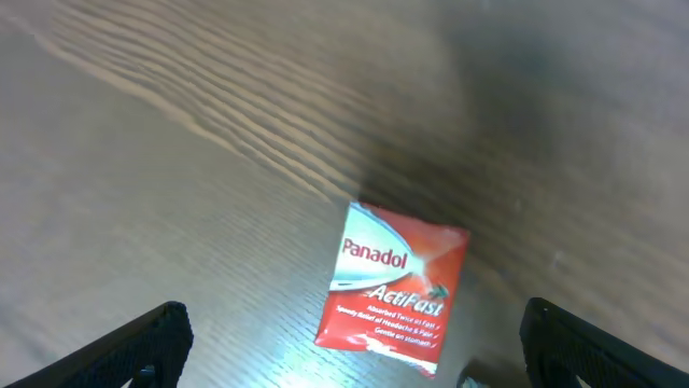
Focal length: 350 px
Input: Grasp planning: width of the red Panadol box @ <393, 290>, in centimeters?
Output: The red Panadol box @ <393, 290>: about 6.6 cm.
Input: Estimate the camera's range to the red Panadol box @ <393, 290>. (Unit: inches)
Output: Maybe 7.5 in.
